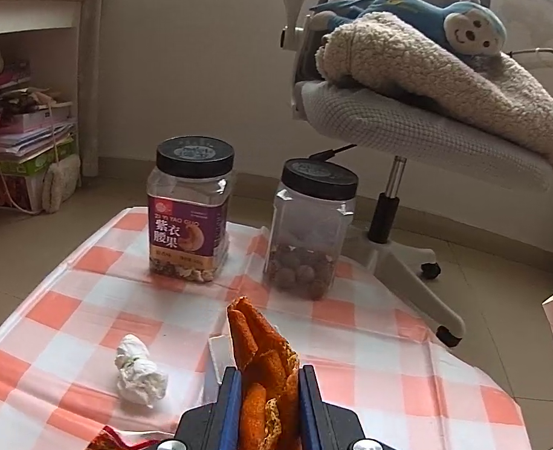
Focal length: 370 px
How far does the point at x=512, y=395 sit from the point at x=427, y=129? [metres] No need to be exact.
0.66 m
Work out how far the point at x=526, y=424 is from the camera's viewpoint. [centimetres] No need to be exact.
61 cm
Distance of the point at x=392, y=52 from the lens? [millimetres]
474 mm
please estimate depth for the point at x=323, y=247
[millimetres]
451 mm
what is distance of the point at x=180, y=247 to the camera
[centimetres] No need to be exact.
45 cm
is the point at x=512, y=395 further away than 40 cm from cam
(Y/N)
Y
